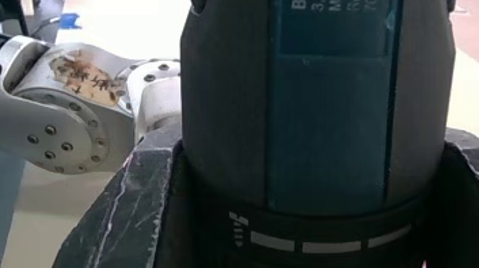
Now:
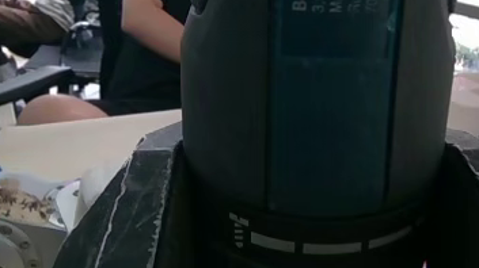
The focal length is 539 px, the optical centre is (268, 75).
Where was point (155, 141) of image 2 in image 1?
on the gripper
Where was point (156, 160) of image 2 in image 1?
on the gripper
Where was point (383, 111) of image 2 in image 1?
on the gripper
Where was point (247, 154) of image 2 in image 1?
on the gripper
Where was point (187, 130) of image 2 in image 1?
on the gripper
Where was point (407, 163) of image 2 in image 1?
on the gripper
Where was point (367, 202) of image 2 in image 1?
on the gripper
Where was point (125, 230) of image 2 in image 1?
on the gripper
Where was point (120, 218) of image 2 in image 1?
on the gripper
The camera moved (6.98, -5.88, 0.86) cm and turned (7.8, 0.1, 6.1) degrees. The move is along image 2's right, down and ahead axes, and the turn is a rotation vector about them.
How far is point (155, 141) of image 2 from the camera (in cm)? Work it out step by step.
In image 1: it moves with the camera, so can't triangulate
Depth ~ 7.9 cm
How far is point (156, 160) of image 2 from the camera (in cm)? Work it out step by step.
In image 1: it moves with the camera, so can't triangulate
Depth ~ 7.2 cm
